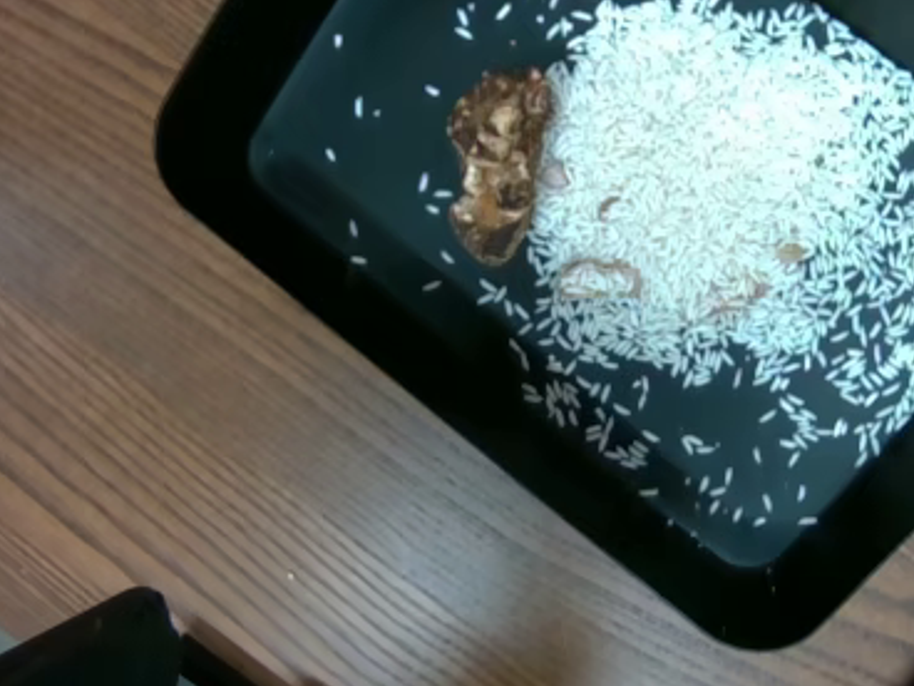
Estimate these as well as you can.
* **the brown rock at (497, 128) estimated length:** 60 mm.
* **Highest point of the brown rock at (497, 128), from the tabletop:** 31 mm.
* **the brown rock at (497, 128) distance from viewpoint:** 254 mm.
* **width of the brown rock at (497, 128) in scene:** 26 mm.
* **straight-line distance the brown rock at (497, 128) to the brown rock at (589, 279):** 61 mm.
